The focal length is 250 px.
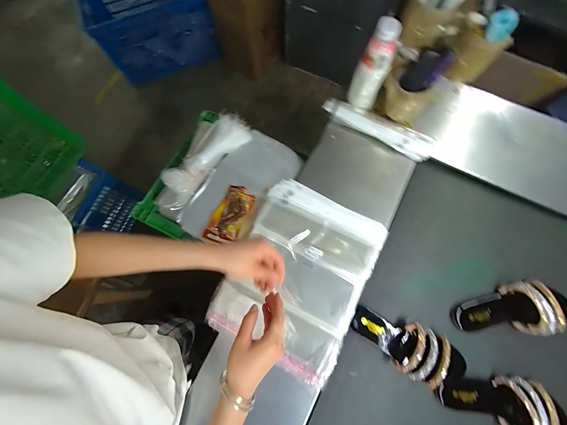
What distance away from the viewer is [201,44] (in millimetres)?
1514

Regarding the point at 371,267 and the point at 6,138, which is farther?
the point at 6,138

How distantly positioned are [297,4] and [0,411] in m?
1.569

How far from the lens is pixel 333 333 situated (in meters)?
0.521

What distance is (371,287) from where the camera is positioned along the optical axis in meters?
0.586

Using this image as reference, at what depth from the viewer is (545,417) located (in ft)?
1.564

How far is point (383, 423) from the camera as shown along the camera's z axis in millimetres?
528

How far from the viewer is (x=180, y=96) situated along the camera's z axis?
5.134 ft

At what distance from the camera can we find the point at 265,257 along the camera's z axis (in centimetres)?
40.3

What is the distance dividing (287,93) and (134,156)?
1.021 metres

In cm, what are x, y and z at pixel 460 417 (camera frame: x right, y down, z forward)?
(36.1, 41.8, 51.9)

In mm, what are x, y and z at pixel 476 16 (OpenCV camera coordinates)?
(349, -356, 461)

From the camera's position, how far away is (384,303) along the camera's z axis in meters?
0.574

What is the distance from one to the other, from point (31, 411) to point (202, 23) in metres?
1.741

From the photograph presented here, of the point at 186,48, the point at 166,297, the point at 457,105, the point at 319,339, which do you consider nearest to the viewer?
the point at 319,339

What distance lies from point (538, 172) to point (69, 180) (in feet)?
5.540

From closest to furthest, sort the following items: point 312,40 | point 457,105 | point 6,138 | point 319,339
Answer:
point 319,339
point 457,105
point 6,138
point 312,40

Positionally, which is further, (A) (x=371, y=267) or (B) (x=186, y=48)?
(B) (x=186, y=48)

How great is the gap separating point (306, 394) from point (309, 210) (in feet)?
1.262

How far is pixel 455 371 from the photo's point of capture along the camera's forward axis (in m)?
0.535

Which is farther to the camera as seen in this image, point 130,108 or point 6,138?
point 130,108

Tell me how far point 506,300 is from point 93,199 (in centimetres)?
137.6

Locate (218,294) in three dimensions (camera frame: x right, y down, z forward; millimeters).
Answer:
(-141, 178, 554)
